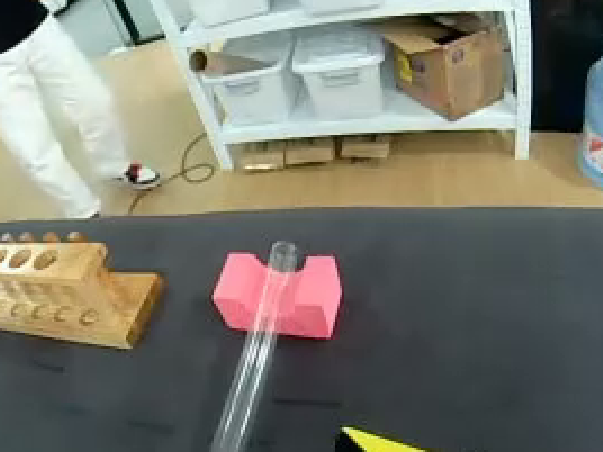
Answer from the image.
Which sits further from the lens, the spot at pixel (x=140, y=300) or the spot at pixel (x=500, y=73)?
the spot at pixel (x=500, y=73)
Could you check if the spot at pixel (x=142, y=138) is closer to the camera than 1 m?
no
how far is the spot at pixel (x=379, y=75) from the spot at pixel (x=37, y=383) in real life
A rough figure will do.
~1.4 m
Find the depth of the spot at pixel (x=37, y=383). A rough figure will do.
~0.3 m
Say the depth of the spot at pixel (x=349, y=16). A rough figure will do.
~1.3 m
